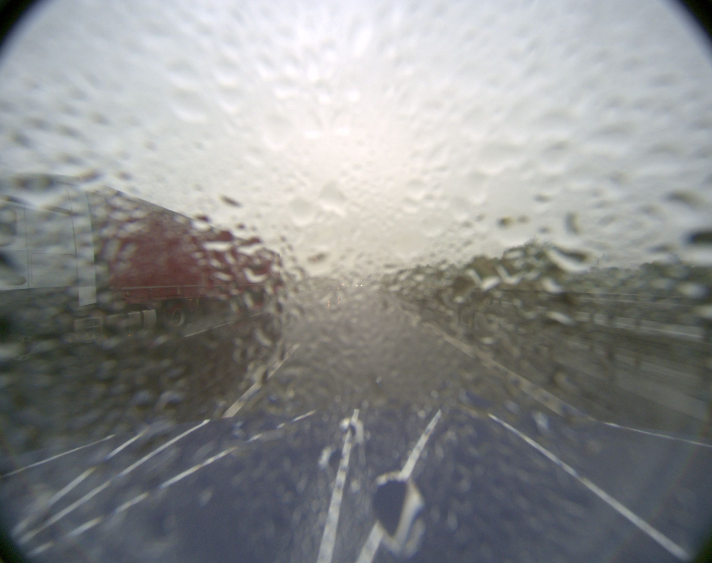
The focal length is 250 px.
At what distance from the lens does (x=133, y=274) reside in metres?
6.65

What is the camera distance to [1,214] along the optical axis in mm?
4282

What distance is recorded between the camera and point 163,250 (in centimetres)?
775

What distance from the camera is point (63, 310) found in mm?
5086

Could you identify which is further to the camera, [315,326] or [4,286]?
[315,326]

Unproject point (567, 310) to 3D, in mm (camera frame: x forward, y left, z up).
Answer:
(5071, -4256, -522)

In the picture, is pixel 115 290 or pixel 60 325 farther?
pixel 115 290

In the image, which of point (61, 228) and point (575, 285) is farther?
point (575, 285)

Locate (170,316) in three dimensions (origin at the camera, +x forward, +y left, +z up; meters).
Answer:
(7.78, 5.81, -1.01)

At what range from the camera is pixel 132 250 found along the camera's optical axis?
662 cm

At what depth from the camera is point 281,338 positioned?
7.53m

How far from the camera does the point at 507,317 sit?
22.3 ft

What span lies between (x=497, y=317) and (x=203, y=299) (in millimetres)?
10385

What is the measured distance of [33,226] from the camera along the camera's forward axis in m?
4.66

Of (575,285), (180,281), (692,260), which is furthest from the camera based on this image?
(575,285)

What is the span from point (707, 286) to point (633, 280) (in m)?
5.41

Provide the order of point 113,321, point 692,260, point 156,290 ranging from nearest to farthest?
1. point 113,321
2. point 156,290
3. point 692,260

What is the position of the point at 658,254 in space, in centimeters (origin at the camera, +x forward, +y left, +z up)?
(2495, -3002, 291)

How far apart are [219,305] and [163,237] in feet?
12.2

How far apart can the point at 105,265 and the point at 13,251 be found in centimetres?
163

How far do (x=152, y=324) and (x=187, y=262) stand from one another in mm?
2522

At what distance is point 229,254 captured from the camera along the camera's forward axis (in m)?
11.8

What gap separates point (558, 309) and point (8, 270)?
1038cm
